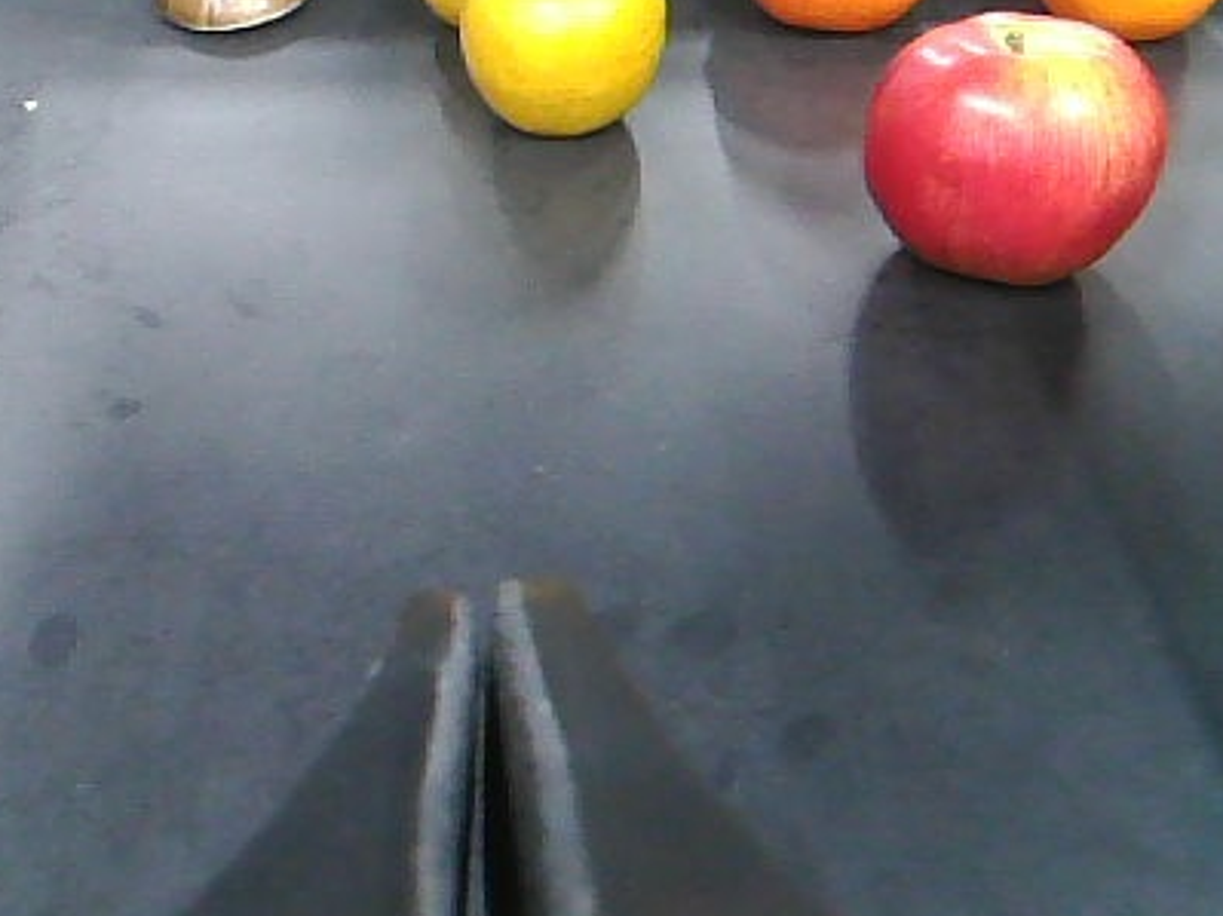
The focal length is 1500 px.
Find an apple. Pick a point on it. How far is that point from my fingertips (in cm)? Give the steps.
Where the fingertips would meet: pixel (497, 690), depth ~ 12.0 cm
Apple: pixel (1019, 130), depth ~ 48.0 cm
Forward = object depth - fingertip depth = 48.0 - 12.0 = 36.0 cm
Right of the fingertips ~ 16.6 cm
Down from the fingertips ~ -8.9 cm
Straight-line distance = sqrt(forward**2 + right**2 + down**2) = sqrt(36.0**2 + 16.6**2 + (-8.9)**2) = 40.6 cm
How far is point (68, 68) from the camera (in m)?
0.691
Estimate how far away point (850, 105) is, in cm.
64.5
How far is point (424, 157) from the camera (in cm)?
61.9
